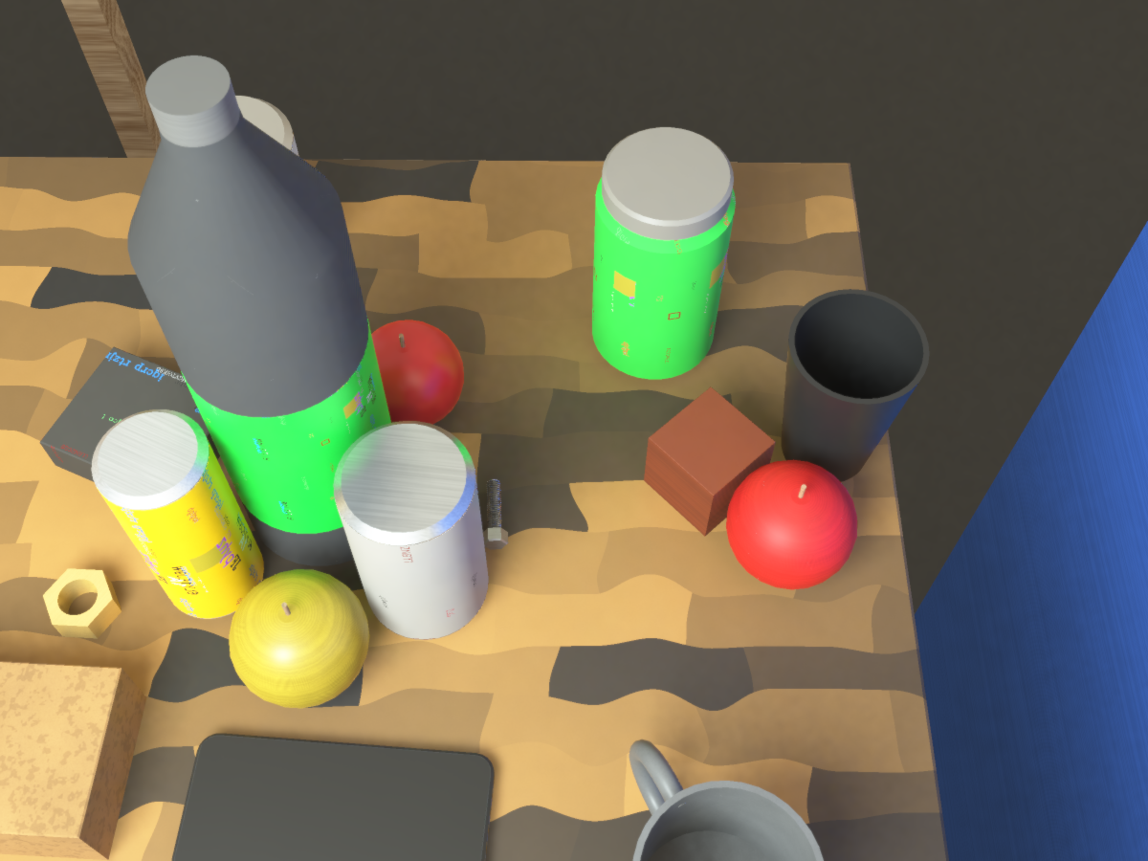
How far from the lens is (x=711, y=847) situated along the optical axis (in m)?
0.62

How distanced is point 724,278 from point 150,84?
0.43 m

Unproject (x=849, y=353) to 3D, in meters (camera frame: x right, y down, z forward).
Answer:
(0.153, -0.043, 0.709)

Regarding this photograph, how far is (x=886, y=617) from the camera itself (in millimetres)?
688

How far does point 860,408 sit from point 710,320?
0.13 meters

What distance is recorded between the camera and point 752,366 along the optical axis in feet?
2.53

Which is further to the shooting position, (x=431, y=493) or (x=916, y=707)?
(x=916, y=707)

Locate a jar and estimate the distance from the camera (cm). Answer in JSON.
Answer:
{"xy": [660, 251], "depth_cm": 65.8}

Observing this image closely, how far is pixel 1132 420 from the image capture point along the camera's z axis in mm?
946

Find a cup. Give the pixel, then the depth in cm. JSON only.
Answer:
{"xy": [849, 364], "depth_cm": 71.6}

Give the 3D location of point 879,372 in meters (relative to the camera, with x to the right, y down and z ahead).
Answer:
(0.169, -0.032, 0.705)

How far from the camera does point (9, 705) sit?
0.61m

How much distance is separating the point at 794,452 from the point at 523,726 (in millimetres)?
214

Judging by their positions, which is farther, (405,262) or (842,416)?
(405,262)

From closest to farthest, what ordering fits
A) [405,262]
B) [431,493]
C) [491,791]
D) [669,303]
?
[431,493] < [491,791] < [669,303] < [405,262]

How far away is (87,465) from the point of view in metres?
0.71

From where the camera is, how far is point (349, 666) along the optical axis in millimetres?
630

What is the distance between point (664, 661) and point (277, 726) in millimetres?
203

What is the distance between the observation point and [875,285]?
6.355ft
